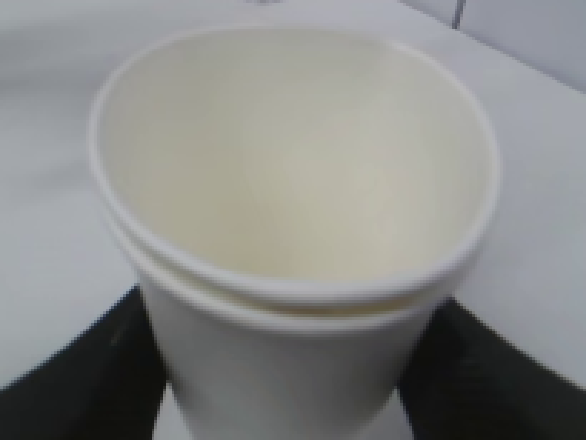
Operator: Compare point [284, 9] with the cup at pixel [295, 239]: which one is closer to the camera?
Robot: cup at pixel [295, 239]
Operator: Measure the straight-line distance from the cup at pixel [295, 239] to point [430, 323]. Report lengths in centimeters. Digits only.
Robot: 5.3
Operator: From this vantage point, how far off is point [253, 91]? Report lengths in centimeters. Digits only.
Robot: 11.7
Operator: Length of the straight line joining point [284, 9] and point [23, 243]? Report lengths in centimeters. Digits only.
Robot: 31.1
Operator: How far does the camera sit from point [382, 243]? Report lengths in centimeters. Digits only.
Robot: 12.4
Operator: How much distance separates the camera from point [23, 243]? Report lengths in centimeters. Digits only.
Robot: 24.8
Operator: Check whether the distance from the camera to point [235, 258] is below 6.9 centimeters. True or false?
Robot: false
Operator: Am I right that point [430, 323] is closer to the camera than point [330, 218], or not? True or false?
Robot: true
